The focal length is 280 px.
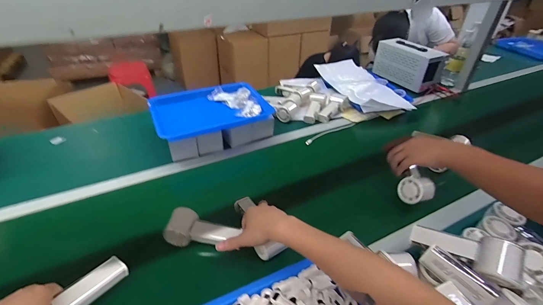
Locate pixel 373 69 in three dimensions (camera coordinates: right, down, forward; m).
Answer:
(0.509, -0.413, 1.389)

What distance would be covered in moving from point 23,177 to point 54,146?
126 mm

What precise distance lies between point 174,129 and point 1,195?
0.461 metres

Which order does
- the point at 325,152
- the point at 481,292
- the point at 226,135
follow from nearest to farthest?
the point at 481,292 < the point at 226,135 < the point at 325,152

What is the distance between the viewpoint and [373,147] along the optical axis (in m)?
0.930

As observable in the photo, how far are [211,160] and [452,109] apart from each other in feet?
3.399

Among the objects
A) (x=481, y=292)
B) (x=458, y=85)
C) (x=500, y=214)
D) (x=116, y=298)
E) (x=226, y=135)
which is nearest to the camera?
(x=481, y=292)

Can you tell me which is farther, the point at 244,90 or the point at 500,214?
the point at 244,90

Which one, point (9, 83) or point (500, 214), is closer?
point (500, 214)

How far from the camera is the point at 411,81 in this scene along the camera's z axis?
1247 mm

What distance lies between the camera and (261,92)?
1.194 m

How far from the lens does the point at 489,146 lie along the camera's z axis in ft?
5.098

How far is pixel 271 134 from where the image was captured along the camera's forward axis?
0.889 m

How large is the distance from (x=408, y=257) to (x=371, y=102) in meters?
0.597

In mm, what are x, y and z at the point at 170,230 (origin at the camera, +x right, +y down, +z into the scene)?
(-195, 150, 538)

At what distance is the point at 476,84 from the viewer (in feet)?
4.248

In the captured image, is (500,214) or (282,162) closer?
(500,214)

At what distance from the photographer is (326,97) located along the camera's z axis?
1.049 meters

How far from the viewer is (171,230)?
53.8cm

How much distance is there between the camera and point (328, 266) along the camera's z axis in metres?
0.386

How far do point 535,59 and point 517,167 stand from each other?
1.879 m

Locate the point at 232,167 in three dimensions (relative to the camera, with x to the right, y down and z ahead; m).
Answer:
(-0.149, 0.057, 1.050)

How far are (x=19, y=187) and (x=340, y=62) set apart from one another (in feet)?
4.162
